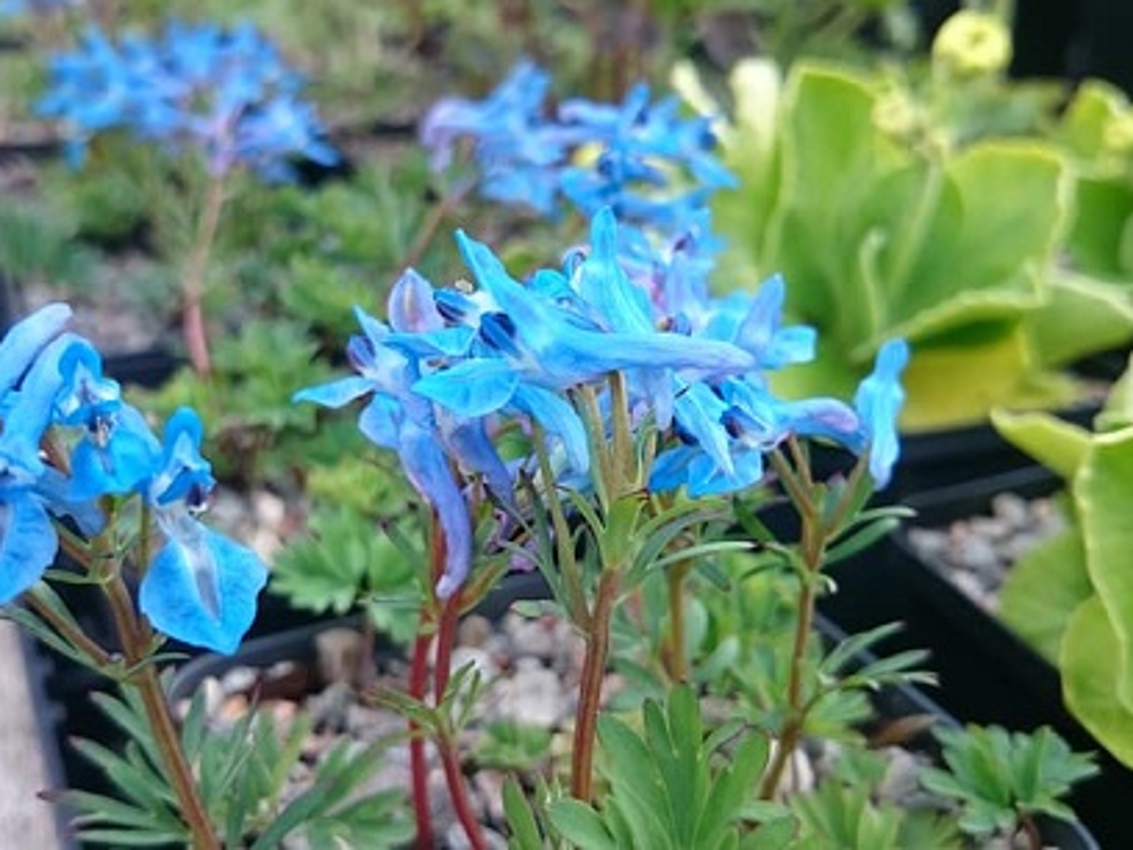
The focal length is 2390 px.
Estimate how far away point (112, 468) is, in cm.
19.2
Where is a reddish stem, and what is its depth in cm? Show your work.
Location: (592, 687)
Edges: (576, 798), (606, 573)
Apparent size = √((606 - 576)² + (798 - 573)²) = 227 px
Physical size ≈ 2.0 cm
Distance = focal length × physical size / apparent size = 2390 × 2.0 / 227 = 21.1 cm
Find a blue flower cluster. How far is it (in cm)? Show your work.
Location: (581, 348)
Edges: (304, 393), (898, 381)
Apparent size = √((898 - 304)² + (393 - 381)²) = 594 px
Physical size ≈ 5.0 cm
Distance = focal length × physical size / apparent size = 2390 × 5.0 / 594 = 20.1 cm
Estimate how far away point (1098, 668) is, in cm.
28.0
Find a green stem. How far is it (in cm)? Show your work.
Location: (803, 609)
Edges: (770, 798), (801, 445)
Apparent size = √((801 - 770)² + (798 - 445)²) = 354 px
Physical size ≈ 3.4 cm
Distance = focal length × physical size / apparent size = 2390 × 3.4 / 354 = 23.0 cm
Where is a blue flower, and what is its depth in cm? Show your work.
Location: (420, 415)
Edges: (392, 290), (467, 576)
Apparent size = √((467 - 392)² + (576 - 290)²) = 296 px
Physical size ≈ 2.6 cm
Distance = focal length × physical size / apparent size = 2390 × 2.6 / 296 = 21.0 cm
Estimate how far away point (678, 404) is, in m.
0.199
